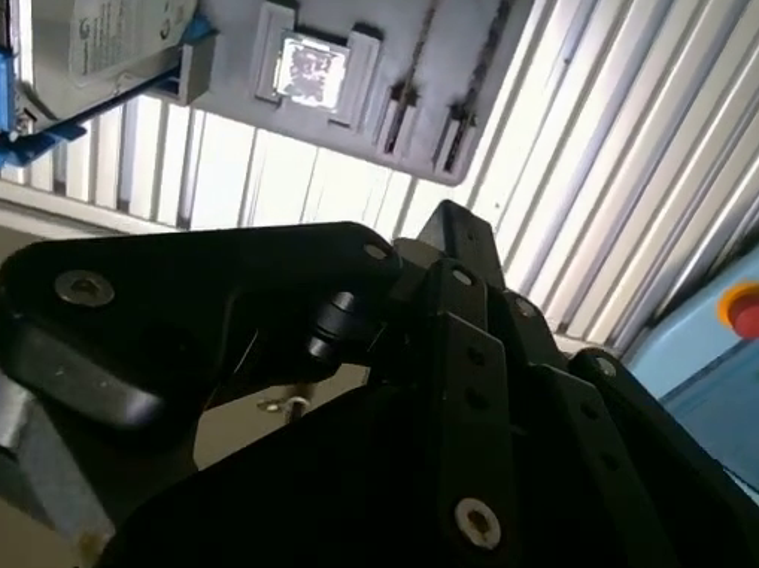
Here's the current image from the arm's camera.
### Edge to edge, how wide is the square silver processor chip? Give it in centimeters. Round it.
Approx. 4 cm.

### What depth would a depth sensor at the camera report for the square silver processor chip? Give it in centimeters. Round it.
Approx. 32 cm.

